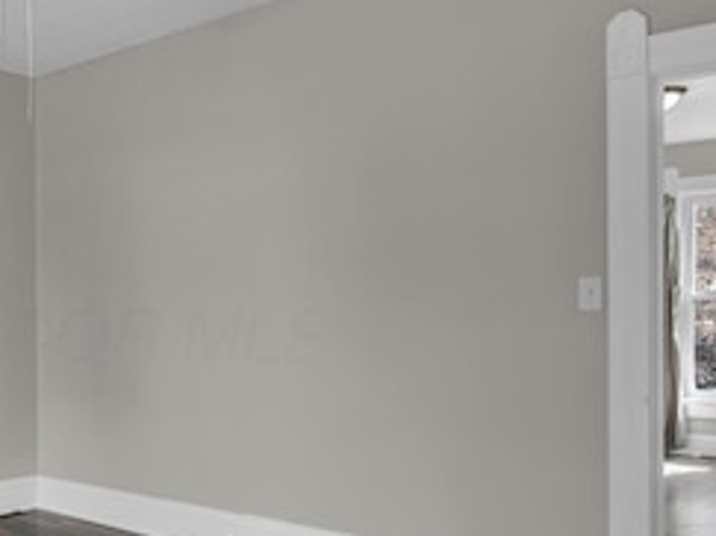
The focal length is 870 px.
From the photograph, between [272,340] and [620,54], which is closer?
[620,54]

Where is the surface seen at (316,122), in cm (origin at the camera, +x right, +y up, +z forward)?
(-22, 67, 415)

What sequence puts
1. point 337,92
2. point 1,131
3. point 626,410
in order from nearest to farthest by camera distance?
1. point 626,410
2. point 337,92
3. point 1,131

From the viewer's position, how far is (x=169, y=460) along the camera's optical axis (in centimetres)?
456

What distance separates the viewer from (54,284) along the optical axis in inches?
200

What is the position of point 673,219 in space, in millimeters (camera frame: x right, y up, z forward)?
(2602, 387, 8580)

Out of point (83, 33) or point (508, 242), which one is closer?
point (508, 242)

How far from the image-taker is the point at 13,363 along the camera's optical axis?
4.96 m

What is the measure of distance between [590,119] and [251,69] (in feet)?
5.35

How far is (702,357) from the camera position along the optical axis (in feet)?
28.0

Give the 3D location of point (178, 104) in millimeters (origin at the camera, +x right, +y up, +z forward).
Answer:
(-973, 873, 4621)

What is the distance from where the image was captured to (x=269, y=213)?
4.29m

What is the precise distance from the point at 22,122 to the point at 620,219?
11.4ft

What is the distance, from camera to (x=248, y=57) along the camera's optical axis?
437 centimetres

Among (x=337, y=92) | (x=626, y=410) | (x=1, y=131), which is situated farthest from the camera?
(x=1, y=131)

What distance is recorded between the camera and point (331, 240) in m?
4.10

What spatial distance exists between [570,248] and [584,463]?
80cm

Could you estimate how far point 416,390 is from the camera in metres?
3.85

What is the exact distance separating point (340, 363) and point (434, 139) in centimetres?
105

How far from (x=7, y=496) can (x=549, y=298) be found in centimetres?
328

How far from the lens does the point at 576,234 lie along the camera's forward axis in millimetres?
3551

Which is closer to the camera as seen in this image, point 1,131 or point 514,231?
point 514,231

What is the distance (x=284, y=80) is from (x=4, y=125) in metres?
1.91
